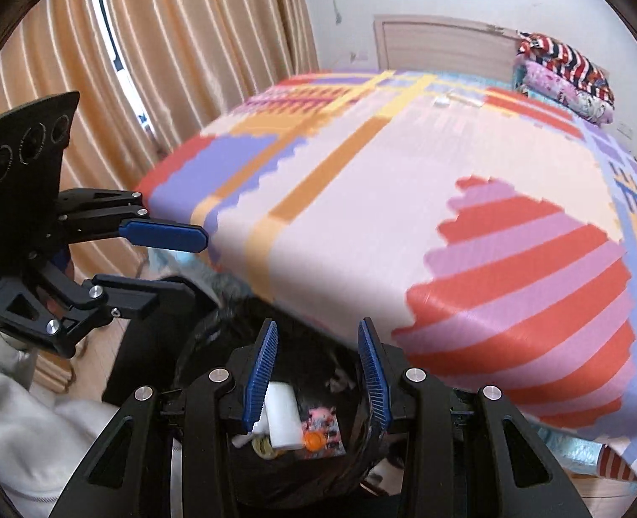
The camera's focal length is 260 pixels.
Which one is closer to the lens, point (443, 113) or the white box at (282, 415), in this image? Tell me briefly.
Point (443, 113).
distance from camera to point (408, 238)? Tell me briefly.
Estimated at 15.8 cm.
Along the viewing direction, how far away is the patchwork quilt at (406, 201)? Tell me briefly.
Around 17.9 cm.
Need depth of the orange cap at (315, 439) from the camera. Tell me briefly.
Somewhere near 28.9 cm.
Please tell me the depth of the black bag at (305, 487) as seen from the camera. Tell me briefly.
It's roughly 19.8 cm from the lens.
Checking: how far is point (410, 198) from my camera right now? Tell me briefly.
The camera is 18.0 cm from point (410, 198).
